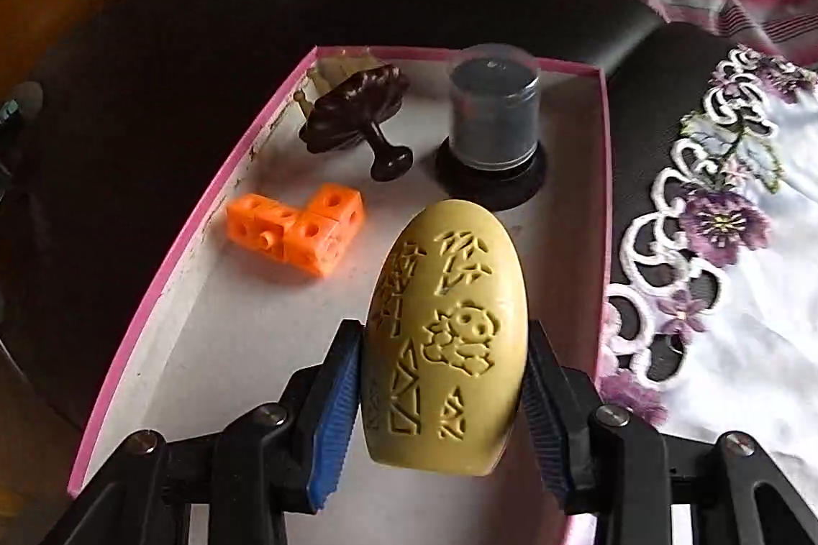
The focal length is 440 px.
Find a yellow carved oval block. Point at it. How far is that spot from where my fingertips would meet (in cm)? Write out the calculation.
Where the fingertips would meet: pixel (442, 334), depth ≈ 12.9 cm
Yellow carved oval block: pixel (450, 336), depth ≈ 9.7 cm
Ahead = object depth - fingertip depth = 9.7 - 12.9 = -3.2 cm
Right of the fingertips ≈ 0.1 cm
Down from the fingertips ≈ -0.9 cm
Total distance = √(ahead² + right² + down²) = √((-3.2)² + 0.1² + (-0.9)²) = 3.3 cm
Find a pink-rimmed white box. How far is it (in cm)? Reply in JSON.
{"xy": [162, 286], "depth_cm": 17.8}
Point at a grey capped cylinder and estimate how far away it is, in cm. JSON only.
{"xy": [496, 121], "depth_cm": 18.6}
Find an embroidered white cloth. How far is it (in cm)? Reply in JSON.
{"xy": [809, 286], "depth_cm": 17.8}
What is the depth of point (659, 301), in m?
0.183
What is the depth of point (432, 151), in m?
0.246
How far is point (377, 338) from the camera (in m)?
0.105
